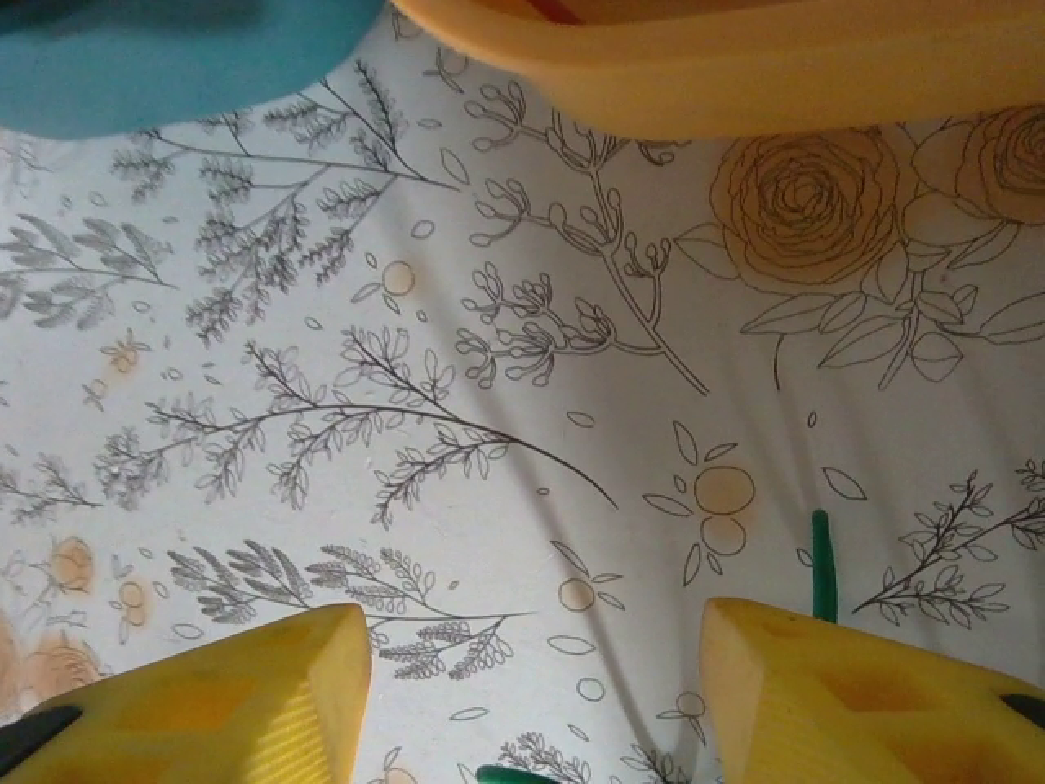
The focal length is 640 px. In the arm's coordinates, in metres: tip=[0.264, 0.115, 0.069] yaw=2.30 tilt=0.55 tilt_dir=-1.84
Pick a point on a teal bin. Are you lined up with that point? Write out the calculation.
Teal bin: at (88, 66)
Going straight down, the gripper lands at: (611, 548)
Error right in the picture ≈ -0.092 m
Error up in the picture ≈ 0.102 m
Picture right, in the arm's axes = (cos(yaw), sin(yaw)) = (cos(2.30), sin(2.30)) = (-0.666, 0.746)
Picture up, in the arm's axes = (-sin(yaw), cos(yaw)) = (-0.746, -0.666)
Move = error right * picture right + error up * picture up = -0.092 * (-0.666, 0.746) + 0.102 * (-0.746, -0.666) = (-0.015, -0.137) m
New position = tip + move = (0.264, 0.115) + (-0.015, -0.137) = (0.249, -0.022) m
Length of the move = sqrt((-0.015)^2 + (-0.137)^2) = 0.138 m
Lined up (within 0.02 m)? 0.138 >= 0.02, so no
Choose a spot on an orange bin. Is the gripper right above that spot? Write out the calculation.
Orange bin: at (644, 69)
Going straight down, the gripper lands at: (611, 548)
Error right in the picture ≈ 0.019 m
Error up in the picture ≈ 0.075 m
Picture right, in the arm's axes = (cos(yaw), sin(yaw)) = (cos(2.30), sin(2.30)) = (-0.666, 0.746)
Picture up, in the arm's axes = (-sin(yaw), cos(yaw)) = (-0.746, -0.666)
Move = error right * picture right + error up * picture up = 0.019 * (-0.666, 0.746) + 0.075 * (-0.746, -0.666) = (-0.069, -0.036) m
New position = tip + move = (0.264, 0.115) + (-0.069, -0.036) = (0.195, 0.079) m
Length of the move = sqrt((-0.069)^2 + (-0.036)^2) = 0.078 m
Lined up (within 0.02 m)? 0.078 >= 0.02, so no
